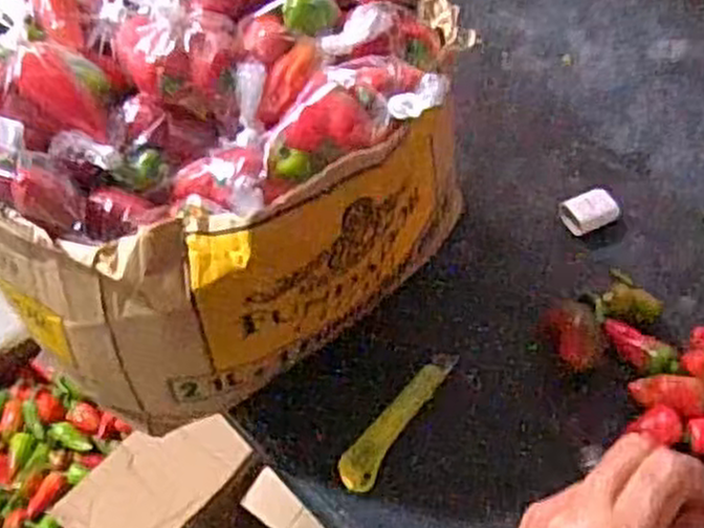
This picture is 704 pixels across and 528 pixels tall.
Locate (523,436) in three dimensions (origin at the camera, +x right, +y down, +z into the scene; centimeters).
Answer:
(14.4, 14.5, 69.8)

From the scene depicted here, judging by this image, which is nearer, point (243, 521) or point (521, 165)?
point (521, 165)

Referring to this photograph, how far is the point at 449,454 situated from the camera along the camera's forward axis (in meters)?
0.698

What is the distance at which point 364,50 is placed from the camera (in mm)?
616

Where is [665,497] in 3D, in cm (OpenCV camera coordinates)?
(12.9, 9.6, 34.3)

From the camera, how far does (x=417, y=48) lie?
643 millimetres

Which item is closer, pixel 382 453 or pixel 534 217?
pixel 382 453

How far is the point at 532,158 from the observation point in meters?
0.876

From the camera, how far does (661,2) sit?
1011mm

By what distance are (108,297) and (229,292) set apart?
0.278ft

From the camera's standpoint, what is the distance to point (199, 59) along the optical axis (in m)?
0.578

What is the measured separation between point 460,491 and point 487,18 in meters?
0.582

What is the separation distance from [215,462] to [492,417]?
579mm

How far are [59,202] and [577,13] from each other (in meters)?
0.702

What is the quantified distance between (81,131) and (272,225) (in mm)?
169

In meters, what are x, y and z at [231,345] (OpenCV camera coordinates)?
(-0.091, 0.061, 0.623)

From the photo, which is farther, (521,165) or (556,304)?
(521,165)

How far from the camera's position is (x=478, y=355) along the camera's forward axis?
0.744m

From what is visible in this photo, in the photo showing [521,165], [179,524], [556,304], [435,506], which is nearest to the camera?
[435,506]

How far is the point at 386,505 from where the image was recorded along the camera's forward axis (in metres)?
0.682

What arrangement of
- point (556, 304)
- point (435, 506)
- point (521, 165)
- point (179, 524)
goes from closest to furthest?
point (435, 506) < point (556, 304) < point (521, 165) < point (179, 524)

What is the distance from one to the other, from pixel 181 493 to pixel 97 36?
72.0 cm

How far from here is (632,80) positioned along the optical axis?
938 millimetres
